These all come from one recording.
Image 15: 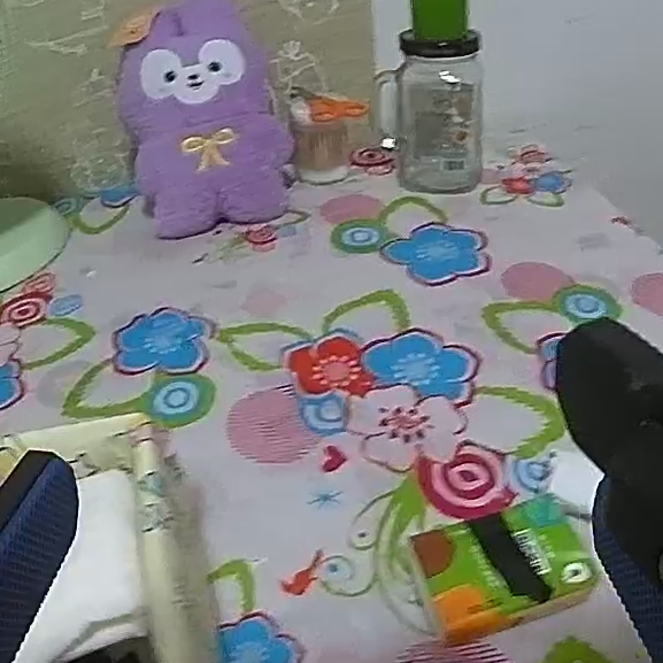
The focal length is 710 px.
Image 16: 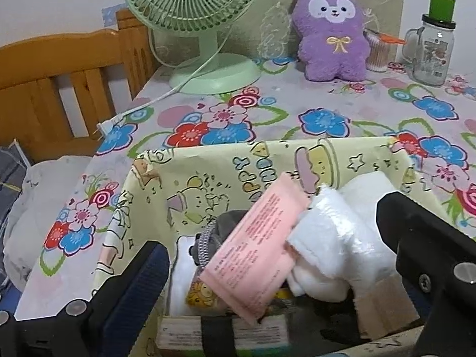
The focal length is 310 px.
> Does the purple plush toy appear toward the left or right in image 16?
right
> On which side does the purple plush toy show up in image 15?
left
